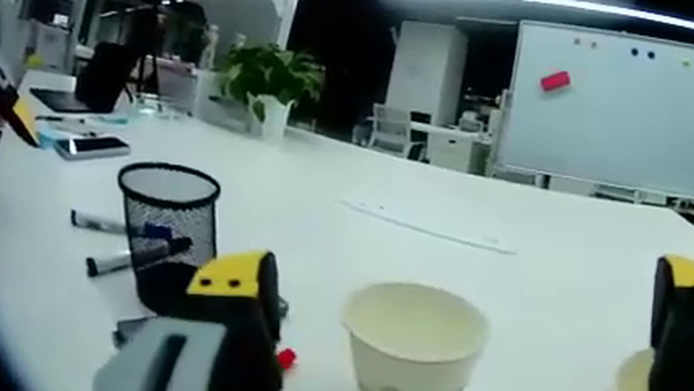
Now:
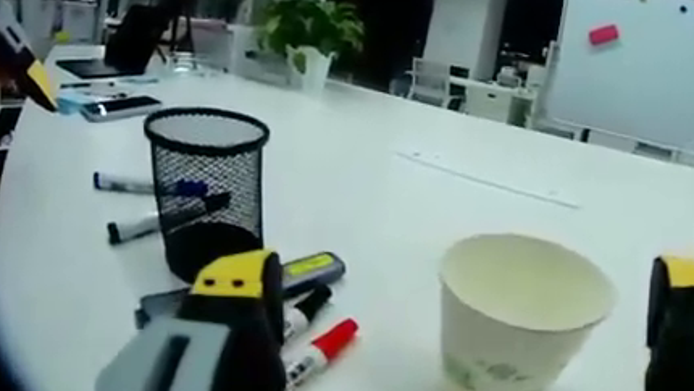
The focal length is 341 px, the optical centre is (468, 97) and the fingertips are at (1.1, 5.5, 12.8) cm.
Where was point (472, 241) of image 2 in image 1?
[377, 288]
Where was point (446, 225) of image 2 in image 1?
[384, 270]
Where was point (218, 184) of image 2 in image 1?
[180, 231]
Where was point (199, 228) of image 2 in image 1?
[165, 267]
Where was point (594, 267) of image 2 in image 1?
[474, 310]
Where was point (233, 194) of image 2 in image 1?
[192, 240]
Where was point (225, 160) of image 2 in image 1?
[184, 213]
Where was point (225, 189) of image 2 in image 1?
[185, 235]
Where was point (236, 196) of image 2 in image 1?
[194, 243]
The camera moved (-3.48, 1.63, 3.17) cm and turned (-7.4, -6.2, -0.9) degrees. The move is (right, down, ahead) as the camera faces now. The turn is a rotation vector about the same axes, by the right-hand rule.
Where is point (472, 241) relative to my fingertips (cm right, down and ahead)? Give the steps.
Same point in image 1: (377, 288)
Lens distortion: too large to triangulate
Depth ≈ 14.7 cm
Right of the camera ≈ 0.2 cm
Down from the camera ≈ 6.6 cm
From the fingertips = (right, down, depth) − fingertips = (0.2, 6.6, 14.7) − (1.1, 5.5, 12.8) = (-0.9, 1.1, 1.9) cm
Between the fingers? no
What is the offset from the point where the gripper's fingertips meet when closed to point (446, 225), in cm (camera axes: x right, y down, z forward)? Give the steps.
Same point in image 1: (384, 270)
Lens distortion: too large to triangulate
Depth ≈ 32.9 cm
Right of the camera ≈ -2.3 cm
Down from the camera ≈ 13.0 cm
From the fingertips = (right, down, depth) − fingertips = (-2.3, 13.0, 32.9) − (1.1, 5.5, 12.8) = (-3.4, 7.5, 20.1) cm
Between the fingers? no
